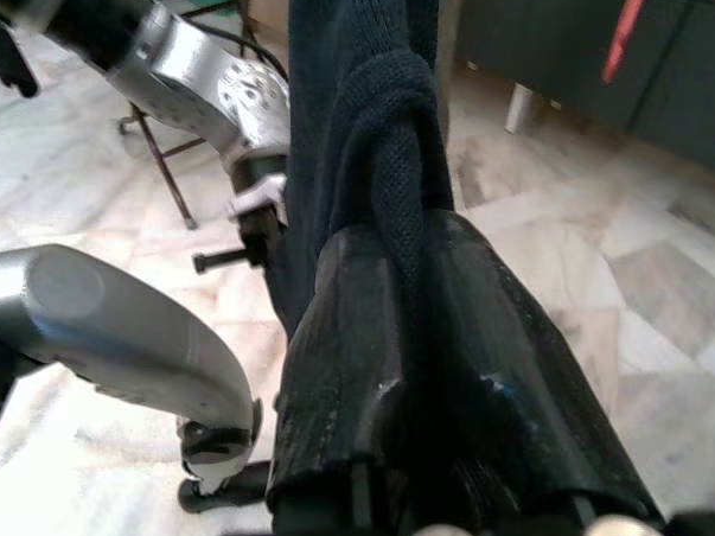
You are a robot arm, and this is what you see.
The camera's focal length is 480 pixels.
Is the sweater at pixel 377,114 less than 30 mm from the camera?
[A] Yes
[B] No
B
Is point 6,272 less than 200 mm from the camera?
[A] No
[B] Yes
A
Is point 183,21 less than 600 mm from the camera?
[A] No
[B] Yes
B
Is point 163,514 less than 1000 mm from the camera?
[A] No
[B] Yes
B
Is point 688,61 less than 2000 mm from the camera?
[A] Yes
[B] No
A
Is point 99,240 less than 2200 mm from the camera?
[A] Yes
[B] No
A
